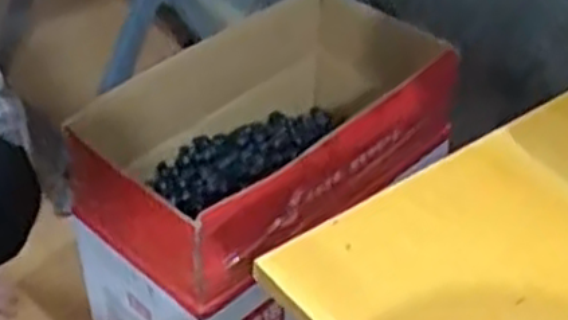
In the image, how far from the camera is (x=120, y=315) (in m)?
0.984

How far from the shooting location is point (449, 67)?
0.988 m

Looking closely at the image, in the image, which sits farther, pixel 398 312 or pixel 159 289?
pixel 159 289

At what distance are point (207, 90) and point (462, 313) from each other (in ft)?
2.063

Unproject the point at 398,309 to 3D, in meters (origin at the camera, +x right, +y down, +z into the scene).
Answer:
(0.057, 0.075, 0.467)

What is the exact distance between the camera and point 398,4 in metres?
1.260

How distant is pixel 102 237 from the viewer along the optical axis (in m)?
0.941

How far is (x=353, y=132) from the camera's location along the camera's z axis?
0.902 metres

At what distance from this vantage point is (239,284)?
86.9 cm

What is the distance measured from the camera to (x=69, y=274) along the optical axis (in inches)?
46.23

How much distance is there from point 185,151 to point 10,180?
287 millimetres

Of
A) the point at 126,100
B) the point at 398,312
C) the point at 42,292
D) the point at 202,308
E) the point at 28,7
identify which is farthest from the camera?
the point at 28,7

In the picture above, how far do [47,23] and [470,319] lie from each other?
1271 mm

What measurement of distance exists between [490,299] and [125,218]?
51.2 cm

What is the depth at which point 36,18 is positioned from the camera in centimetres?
158.8

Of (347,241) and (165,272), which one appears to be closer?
(347,241)

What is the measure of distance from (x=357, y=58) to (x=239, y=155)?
0.698ft

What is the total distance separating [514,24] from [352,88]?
20.7 centimetres

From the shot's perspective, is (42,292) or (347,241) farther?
(42,292)

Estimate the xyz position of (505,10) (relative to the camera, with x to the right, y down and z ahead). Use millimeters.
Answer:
(261, -177, 1121)

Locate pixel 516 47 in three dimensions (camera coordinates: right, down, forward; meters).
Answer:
(0.283, -0.137, 1.157)

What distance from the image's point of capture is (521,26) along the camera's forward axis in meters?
1.112

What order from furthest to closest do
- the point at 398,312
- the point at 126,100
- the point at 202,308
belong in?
the point at 126,100 → the point at 202,308 → the point at 398,312
